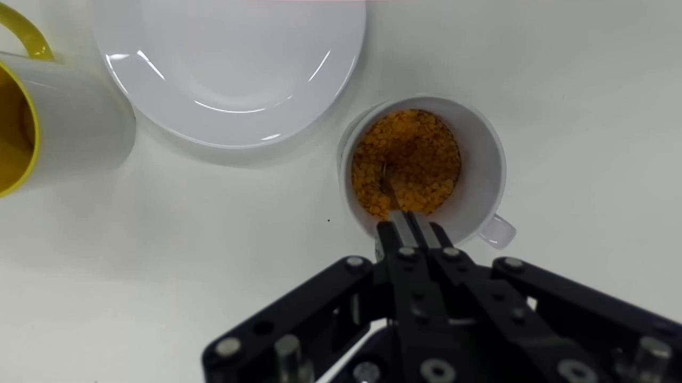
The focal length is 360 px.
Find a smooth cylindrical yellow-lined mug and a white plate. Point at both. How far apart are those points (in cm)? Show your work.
Smooth cylindrical yellow-lined mug: pixel (67, 121), depth ≈ 20.8 cm
White plate: pixel (230, 68), depth ≈ 27.1 cm
Gap in the image plane ≈ 9.1 cm
Depth gap = 27.1 − 20.8 = 6.3 cm
Distance = √(gap in the image plane² + depth gap²) = √(9.1² + 6.3²) = 11.1 cm
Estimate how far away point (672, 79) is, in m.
0.282
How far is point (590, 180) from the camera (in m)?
0.296
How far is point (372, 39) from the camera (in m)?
0.273
